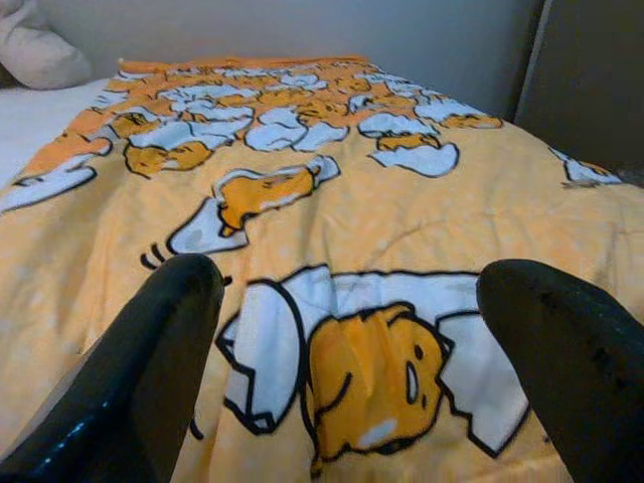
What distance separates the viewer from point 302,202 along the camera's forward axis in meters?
0.430

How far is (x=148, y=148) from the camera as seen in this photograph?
0.621m

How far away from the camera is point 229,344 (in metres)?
0.320

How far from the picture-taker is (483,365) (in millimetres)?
333

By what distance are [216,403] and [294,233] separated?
0.158 m

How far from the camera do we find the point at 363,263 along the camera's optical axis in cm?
37.6

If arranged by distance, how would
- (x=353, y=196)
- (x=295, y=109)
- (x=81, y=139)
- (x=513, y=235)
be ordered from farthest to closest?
(x=295, y=109) > (x=81, y=139) > (x=353, y=196) > (x=513, y=235)

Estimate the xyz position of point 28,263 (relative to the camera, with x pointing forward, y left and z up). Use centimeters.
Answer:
(33.9, 24.1, -1.8)

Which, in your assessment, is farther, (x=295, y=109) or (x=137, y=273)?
(x=295, y=109)

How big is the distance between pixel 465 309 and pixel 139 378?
0.330m

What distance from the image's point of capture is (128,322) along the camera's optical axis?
0.069m

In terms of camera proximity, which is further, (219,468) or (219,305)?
(219,468)

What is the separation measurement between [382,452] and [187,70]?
122.0 cm

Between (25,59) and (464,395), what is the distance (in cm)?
130.4

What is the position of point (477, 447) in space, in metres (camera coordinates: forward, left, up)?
(0.326, -0.126, -0.164)

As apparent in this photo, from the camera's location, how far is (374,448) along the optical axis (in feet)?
1.028

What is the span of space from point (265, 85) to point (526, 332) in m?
1.068

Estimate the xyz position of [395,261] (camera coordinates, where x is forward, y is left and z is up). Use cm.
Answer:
(38.0, -7.0, -1.9)

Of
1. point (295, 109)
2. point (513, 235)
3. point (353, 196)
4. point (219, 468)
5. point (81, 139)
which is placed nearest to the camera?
point (219, 468)

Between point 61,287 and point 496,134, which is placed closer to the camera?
point 61,287

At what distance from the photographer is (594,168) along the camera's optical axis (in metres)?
0.545

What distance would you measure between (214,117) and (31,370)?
0.605 metres

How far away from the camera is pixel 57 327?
1.028 ft
